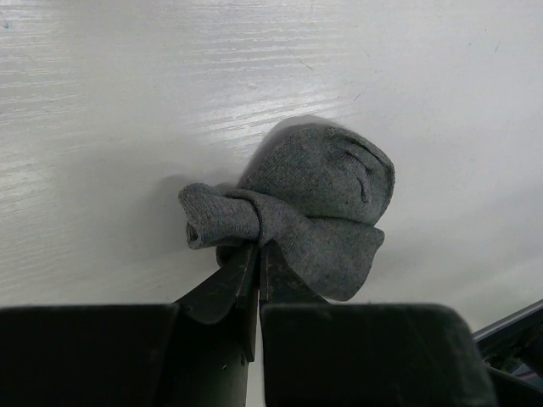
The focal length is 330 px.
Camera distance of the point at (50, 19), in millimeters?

Seen from the camera, the point at (50, 19) lies at a depth of 96 millimeters.

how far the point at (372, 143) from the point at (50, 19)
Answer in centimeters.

Straight-line distance, the point at (372, 143) to the point at (50, 19): 12.9 centimeters.

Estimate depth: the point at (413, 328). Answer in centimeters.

In camera coordinates, the point at (413, 328) has a depth of 3.3 centimeters.

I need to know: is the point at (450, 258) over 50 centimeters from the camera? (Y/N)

N

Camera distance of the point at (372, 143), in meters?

From the viewpoint of this photo, the point at (372, 143) is 0.157 meters away.

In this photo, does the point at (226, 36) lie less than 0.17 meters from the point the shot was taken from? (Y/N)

Y

